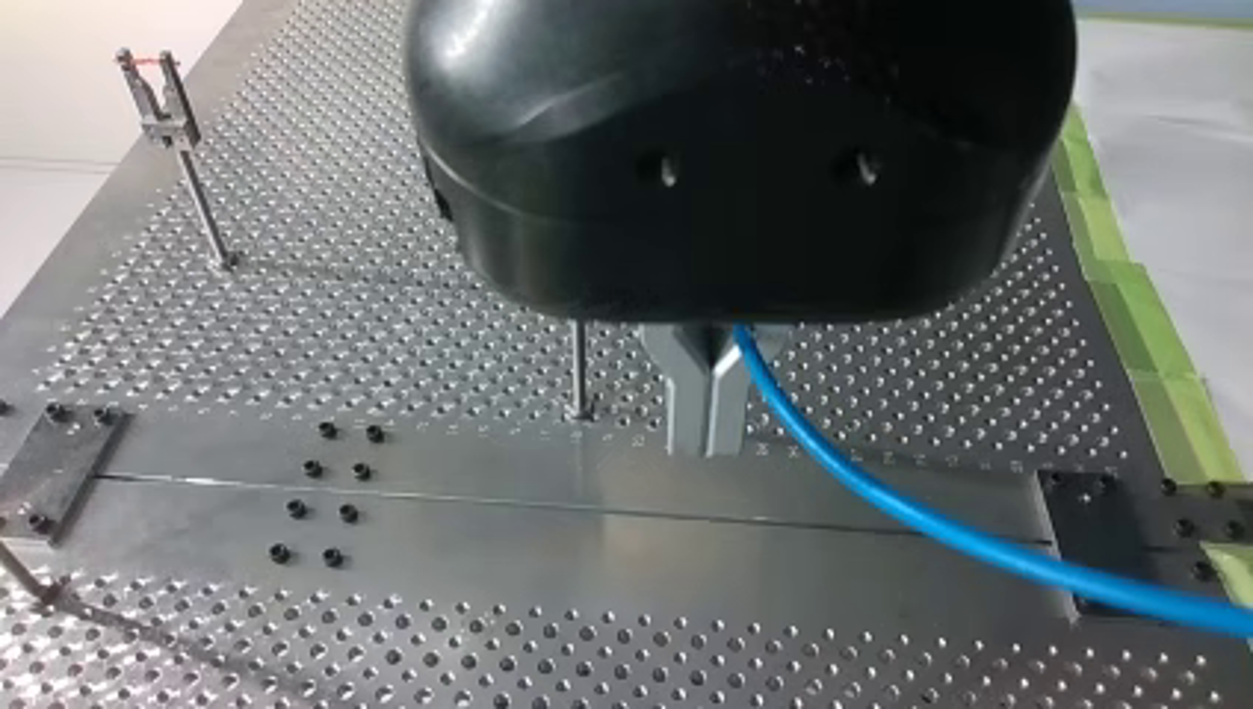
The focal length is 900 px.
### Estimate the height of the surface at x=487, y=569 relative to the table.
about 0 millimeters

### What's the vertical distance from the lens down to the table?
about 452 millimeters

